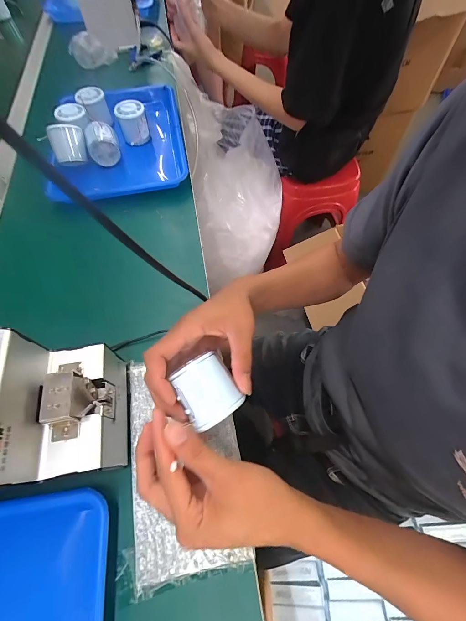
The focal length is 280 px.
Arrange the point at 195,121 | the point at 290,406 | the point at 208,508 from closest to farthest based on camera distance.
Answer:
the point at 208,508
the point at 290,406
the point at 195,121

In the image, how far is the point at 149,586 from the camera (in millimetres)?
274

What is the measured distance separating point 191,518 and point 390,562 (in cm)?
17.5

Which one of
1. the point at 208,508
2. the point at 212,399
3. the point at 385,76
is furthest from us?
the point at 385,76

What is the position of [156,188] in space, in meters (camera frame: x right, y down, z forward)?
(-0.136, -0.217, 0.501)

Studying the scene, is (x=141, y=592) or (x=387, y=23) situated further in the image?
(x=387, y=23)

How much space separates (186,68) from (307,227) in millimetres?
813

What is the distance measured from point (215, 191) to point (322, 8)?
1.326 feet

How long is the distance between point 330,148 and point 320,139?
0.233ft

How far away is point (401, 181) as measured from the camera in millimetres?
272

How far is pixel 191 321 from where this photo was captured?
0.916ft

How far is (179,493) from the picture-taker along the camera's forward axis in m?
0.22

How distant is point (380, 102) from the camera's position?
689 mm

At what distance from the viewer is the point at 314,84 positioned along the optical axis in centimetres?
58.0

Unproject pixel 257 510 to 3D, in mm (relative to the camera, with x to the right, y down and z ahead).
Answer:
(19, 153, 216)

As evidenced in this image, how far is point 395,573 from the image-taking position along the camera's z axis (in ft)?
0.77

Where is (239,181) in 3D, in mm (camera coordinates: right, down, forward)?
(19, -372, 811)

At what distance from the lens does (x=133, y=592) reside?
0.898 ft

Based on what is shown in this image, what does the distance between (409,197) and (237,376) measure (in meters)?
0.23

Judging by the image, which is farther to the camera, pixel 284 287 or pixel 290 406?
pixel 290 406

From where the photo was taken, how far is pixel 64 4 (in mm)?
858

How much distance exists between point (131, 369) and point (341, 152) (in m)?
0.80

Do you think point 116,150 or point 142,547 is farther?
point 116,150
